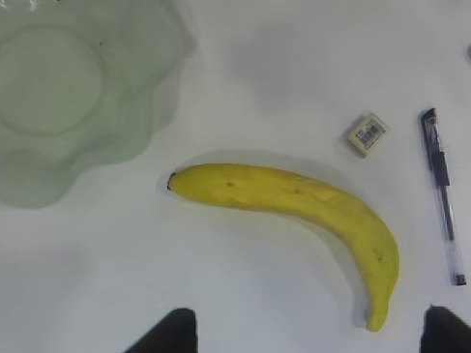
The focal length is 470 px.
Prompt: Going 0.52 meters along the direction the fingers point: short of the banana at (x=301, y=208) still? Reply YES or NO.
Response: NO

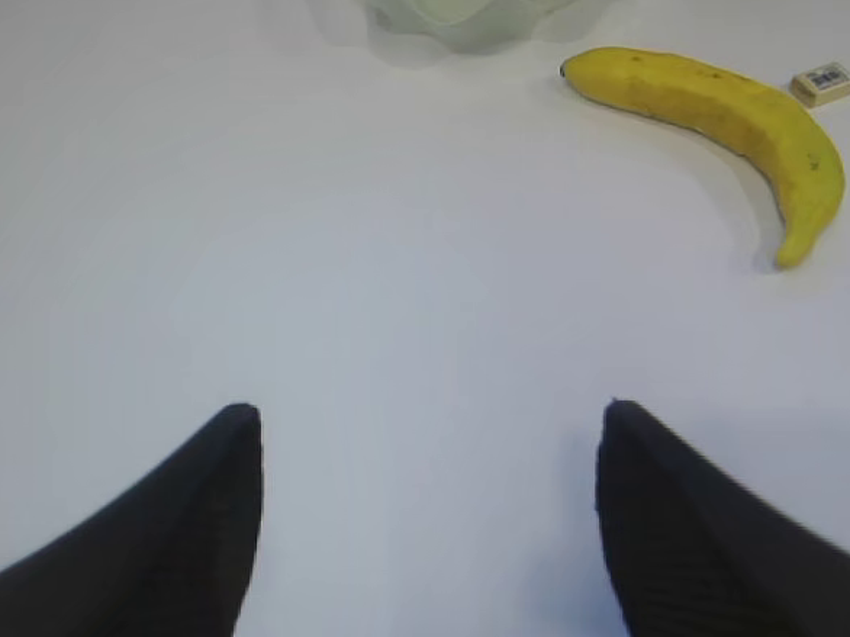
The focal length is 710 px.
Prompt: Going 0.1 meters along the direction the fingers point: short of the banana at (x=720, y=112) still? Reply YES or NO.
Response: YES

